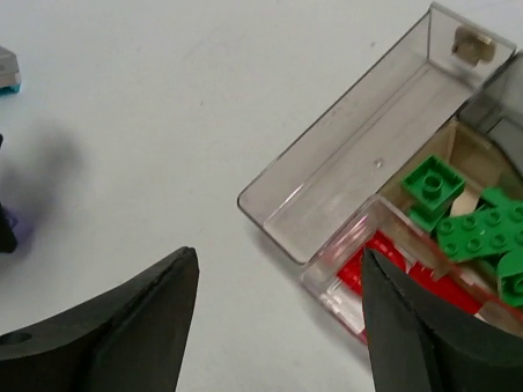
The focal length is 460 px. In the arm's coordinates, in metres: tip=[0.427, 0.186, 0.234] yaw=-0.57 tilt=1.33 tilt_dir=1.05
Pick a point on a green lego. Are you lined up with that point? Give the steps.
Green lego: pixel (432, 184)
Going straight down, the gripper lands at: (341, 351)
Offset right in the picture: about 0.074 m
Offset up in the picture: about 0.108 m
Picture right, in the arm's axes = (cos(yaw), sin(yaw)) = (cos(-0.57), sin(-0.57)) = (0.842, -0.540)
Picture up, in the arm's axes = (-sin(yaw), cos(yaw)) = (0.540, 0.842)
Move = offset right * picture right + offset up * picture up = 0.074 * (0.842, -0.540) + 0.108 * (0.540, 0.842) = (0.121, 0.051) m
Target = tip + move = (0.427, 0.186) + (0.121, 0.051) = (0.548, 0.237) m
Length of the move = sqrt(0.121^2 + 0.051^2) = 0.131 m
Lined up (within 0.02 m)? 0.131 >= 0.02, so no
